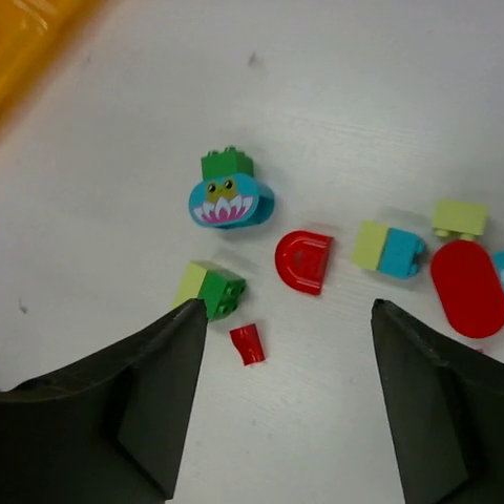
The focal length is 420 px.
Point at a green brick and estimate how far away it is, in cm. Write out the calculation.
Pixel: (231, 162)
Endpoints: (202, 164), (252, 160)
Apparent span = √((252 − 202)² + (164 − 160)²) = 50 px
Physical span ≈ 4.1 cm
Distance from the camera = focal length × physical span ÷ apparent span = 420 × 4.1 ÷ 50 = 34.4 cm
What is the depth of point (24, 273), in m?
0.45
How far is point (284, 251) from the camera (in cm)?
32.2
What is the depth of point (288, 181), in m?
0.34
